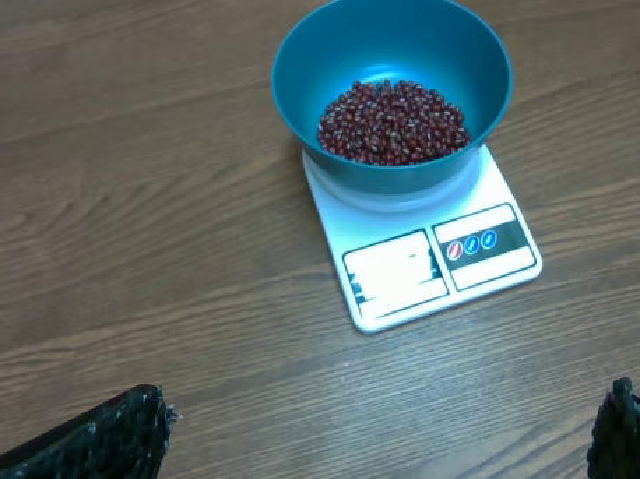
In the wrist camera's image, what's the vertical gap between the bowl at 366,41 and the gripper's pointing direction? Roughly is fine. Tell me briefly. -> 6 cm up in the wrist view.
would 50 cm of forward travel leave the gripper short of the bowl at 366,41 -> No
Are my fingertips within 60 cm of the scale at 432,246? -> Yes
Quick one: lateral offset from the jaws to the bowl at 366,41? Roughly is fine. Tell me briefly. -> 2 cm to the left.
